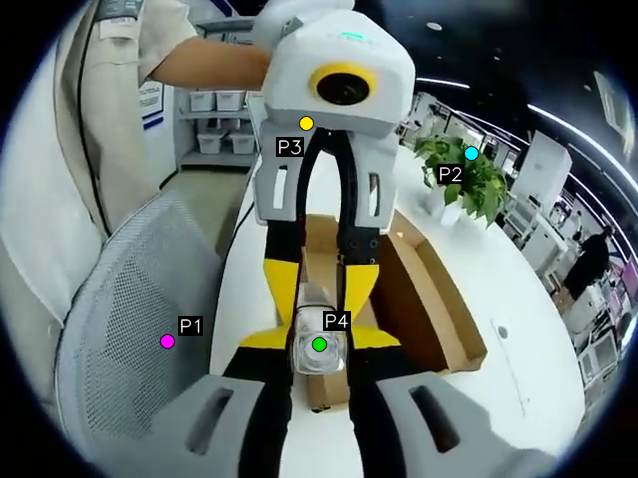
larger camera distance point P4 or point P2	point P2
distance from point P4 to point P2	62.3 centimeters
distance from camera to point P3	10.8 centimeters
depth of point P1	19.3 centimeters
